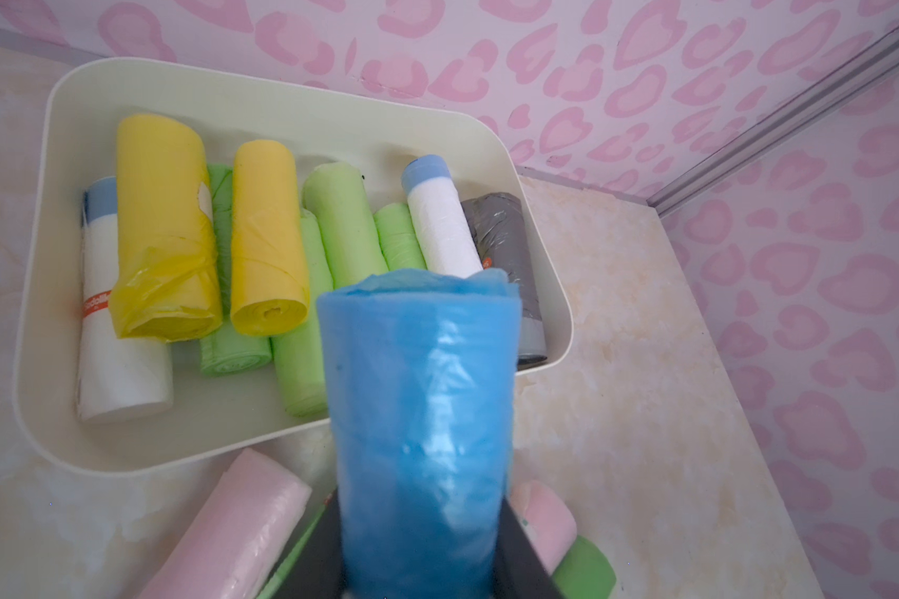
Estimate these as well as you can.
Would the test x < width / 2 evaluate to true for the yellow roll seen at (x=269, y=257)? yes
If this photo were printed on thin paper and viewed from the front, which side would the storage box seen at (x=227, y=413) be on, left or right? left
